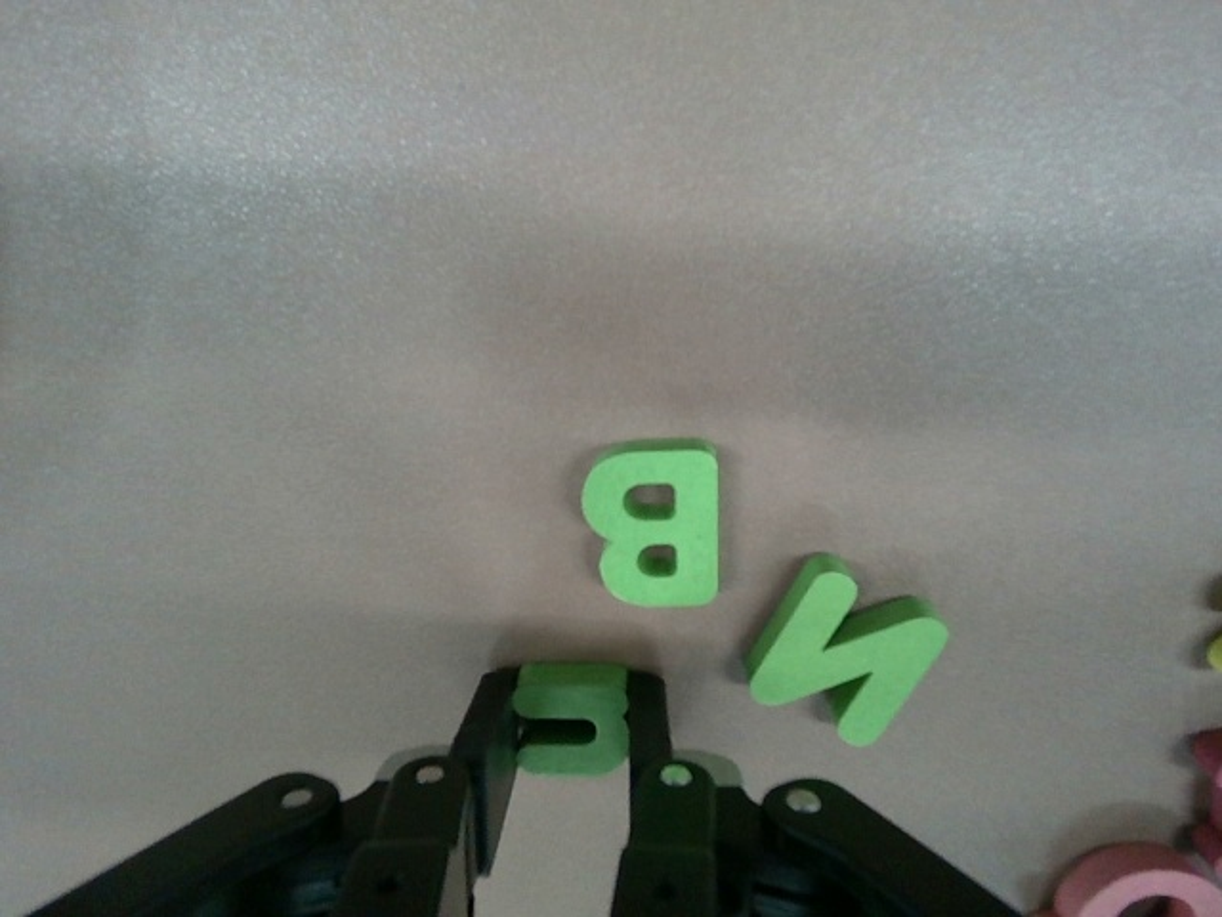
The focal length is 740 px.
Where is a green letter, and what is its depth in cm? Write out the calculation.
Location: (659, 554)
Edge pixels: (650, 442), (650, 606)
Span in pixels = 606 − 442 = 164 px
True span ≈ 3.2 cm
Depth = focal length × true span / span in pixels = 740 × 3.2 / 164 = 14.4 cm
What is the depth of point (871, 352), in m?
0.13
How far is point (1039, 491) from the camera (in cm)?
14.0
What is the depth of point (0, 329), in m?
0.14
